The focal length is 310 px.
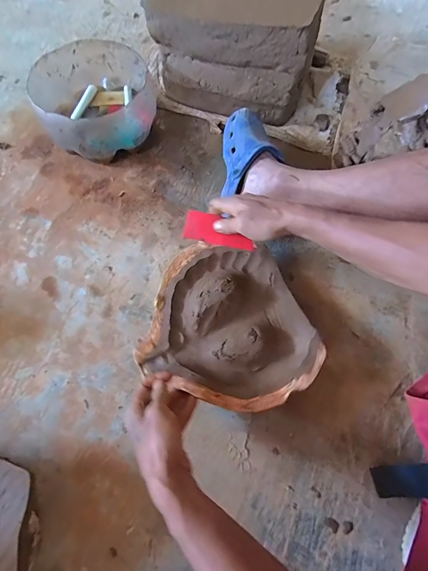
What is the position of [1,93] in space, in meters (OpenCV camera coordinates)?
(-0.520, -0.470, 0.754)

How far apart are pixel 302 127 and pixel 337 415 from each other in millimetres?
623

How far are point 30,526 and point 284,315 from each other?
44.2 centimetres

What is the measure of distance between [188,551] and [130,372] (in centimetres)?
27.3

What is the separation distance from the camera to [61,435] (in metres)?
0.472

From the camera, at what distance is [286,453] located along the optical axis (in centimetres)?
46.9

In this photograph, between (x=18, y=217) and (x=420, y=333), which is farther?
(x=18, y=217)

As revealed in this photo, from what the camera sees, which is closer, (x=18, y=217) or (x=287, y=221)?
(x=287, y=221)

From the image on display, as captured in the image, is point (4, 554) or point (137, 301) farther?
point (137, 301)

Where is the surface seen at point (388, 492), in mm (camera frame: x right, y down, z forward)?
(244, 289, 431)

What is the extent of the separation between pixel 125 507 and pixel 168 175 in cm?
60.1

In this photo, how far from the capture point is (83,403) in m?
0.491

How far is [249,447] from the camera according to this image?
47.1cm

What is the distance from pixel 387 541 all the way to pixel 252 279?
417 mm

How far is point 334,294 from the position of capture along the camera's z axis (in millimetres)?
569

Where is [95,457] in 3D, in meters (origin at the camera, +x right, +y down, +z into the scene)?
(-0.177, 0.257, 0.460)

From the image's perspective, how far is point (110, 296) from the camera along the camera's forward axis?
561mm

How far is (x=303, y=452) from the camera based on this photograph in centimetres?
47.1

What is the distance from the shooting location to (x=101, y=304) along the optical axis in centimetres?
55.4

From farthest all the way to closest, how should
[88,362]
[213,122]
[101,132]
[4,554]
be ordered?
1. [213,122]
2. [101,132]
3. [88,362]
4. [4,554]

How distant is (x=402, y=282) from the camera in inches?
13.83

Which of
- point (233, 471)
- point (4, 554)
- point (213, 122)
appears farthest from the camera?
point (213, 122)

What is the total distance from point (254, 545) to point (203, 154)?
2.208 ft
